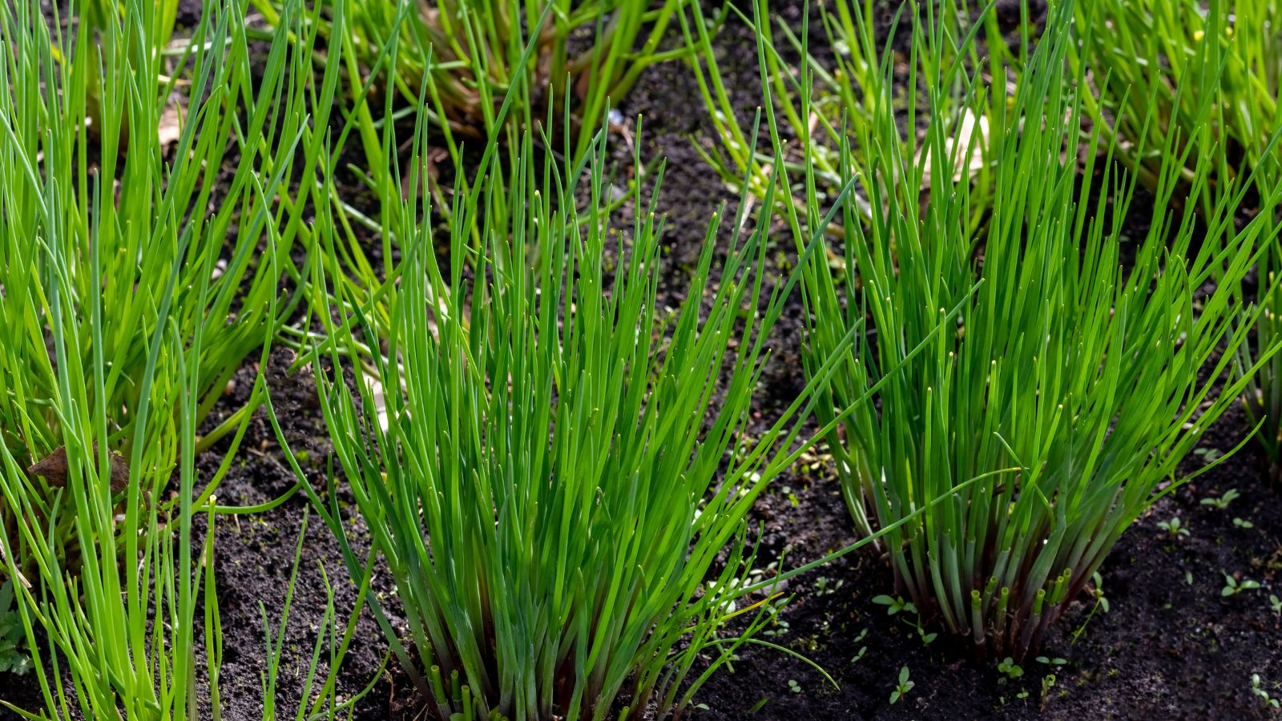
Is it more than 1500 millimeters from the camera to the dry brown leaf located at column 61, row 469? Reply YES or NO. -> NO.
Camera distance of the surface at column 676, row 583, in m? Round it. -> 0.83 meters.
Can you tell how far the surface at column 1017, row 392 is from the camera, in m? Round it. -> 0.84 meters.
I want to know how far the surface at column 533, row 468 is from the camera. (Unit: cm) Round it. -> 79 centimeters.
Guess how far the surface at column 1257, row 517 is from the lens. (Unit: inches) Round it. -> 41 inches.
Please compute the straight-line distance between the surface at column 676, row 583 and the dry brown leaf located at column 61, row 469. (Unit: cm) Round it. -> 29 centimeters.
